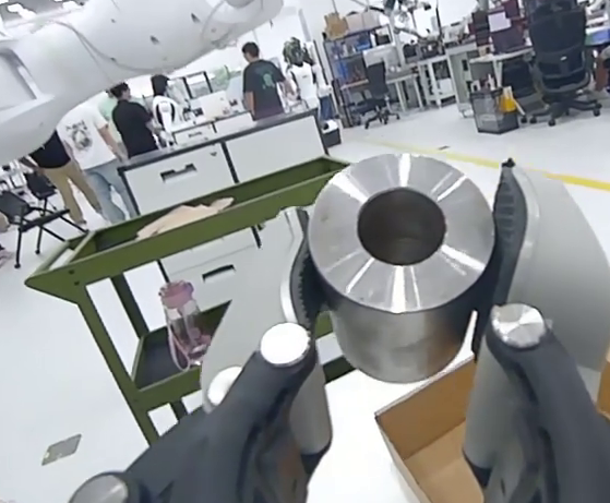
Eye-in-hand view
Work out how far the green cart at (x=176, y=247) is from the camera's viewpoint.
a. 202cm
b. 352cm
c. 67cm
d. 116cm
d

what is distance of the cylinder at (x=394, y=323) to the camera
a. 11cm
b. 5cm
a

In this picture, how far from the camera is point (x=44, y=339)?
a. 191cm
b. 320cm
b

